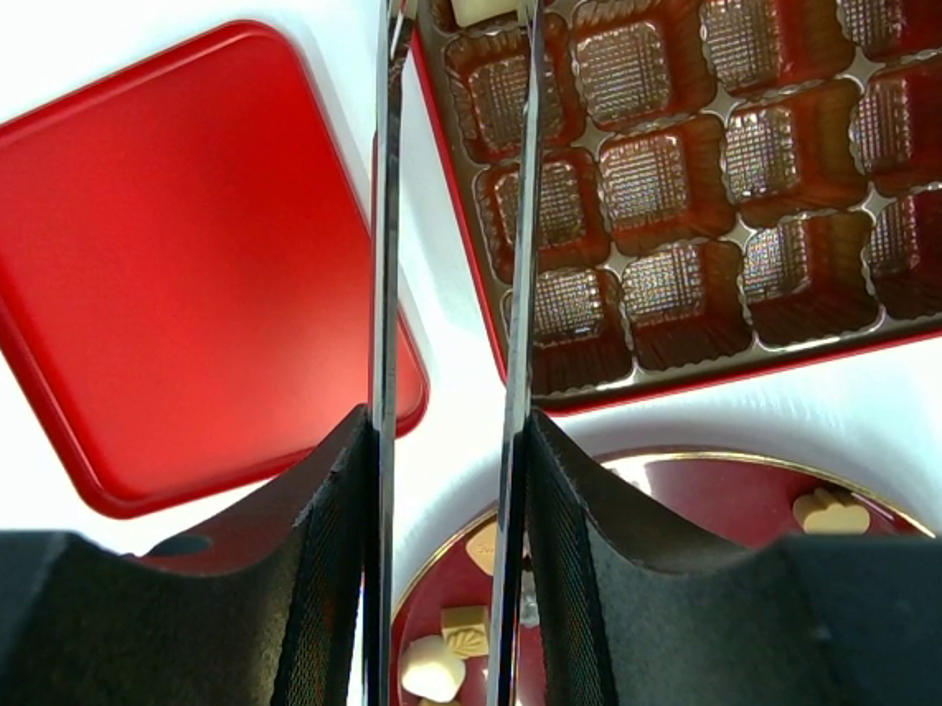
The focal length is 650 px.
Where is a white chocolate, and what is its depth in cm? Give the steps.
Location: (433, 672)
Endpoints: (432, 635), (432, 700)
Apparent size = 700 - 635 = 65 px
Actual size ≈ 3.2 cm
Distance = focal length · actual size / apparent size = 650 · 3.2 / 65 = 32.0 cm
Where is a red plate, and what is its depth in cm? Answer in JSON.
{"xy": [154, 235], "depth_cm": 29.0}
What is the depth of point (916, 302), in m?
0.23
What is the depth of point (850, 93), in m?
0.21
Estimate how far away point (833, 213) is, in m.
0.22
